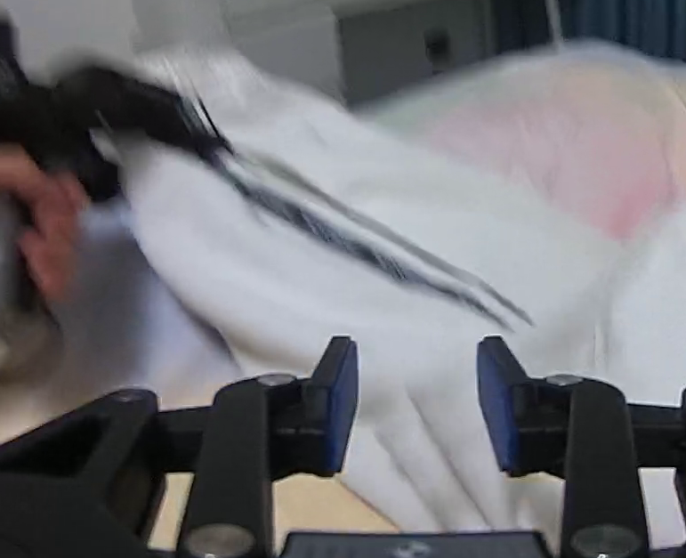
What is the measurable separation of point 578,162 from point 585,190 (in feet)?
0.147

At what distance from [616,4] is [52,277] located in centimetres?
200.9

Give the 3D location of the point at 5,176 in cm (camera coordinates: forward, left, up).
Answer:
(31.0, 17.7, 4.8)

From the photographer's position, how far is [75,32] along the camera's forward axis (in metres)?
1.596

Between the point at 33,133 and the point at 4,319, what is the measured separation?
4.15 inches

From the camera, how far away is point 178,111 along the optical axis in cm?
38.4

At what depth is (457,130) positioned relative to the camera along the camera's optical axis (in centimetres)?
63.2

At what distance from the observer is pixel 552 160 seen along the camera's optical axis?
0.552 metres

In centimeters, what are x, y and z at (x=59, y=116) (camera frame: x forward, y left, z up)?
(35.1, 16.7, 9.0)

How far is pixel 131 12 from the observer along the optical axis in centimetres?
164.6

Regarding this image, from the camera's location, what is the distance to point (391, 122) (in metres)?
0.682

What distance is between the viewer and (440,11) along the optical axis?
6.960 ft

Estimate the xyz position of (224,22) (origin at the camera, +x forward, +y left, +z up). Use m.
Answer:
(1.357, 0.270, 0.553)

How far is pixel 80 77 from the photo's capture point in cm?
35.3

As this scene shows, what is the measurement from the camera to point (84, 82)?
0.354 m
